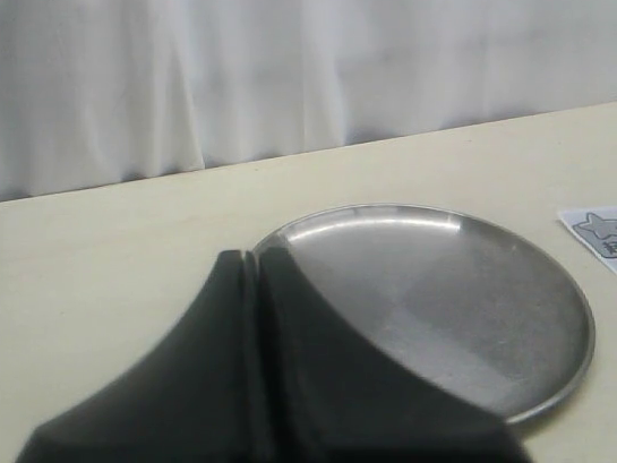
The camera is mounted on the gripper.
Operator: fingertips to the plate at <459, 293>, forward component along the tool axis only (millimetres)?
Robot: Approximately 264 millimetres.
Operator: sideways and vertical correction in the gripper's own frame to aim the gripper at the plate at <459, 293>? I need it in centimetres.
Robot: It's 15.5 centimetres right and 16.8 centimetres down.
